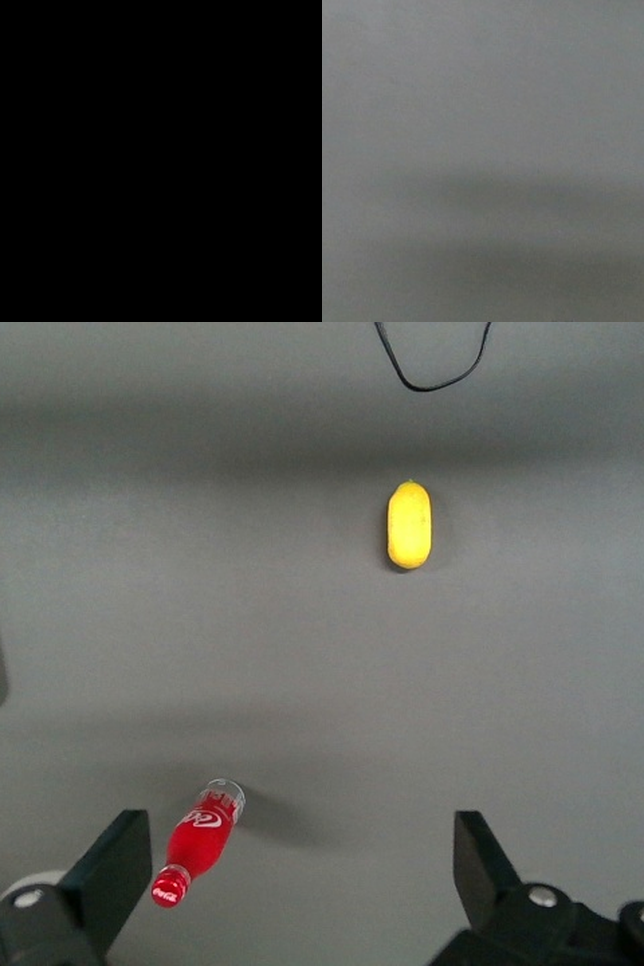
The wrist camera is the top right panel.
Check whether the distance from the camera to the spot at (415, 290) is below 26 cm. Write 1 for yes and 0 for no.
0
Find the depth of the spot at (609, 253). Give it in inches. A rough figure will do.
23 in
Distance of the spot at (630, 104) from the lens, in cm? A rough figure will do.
55 cm
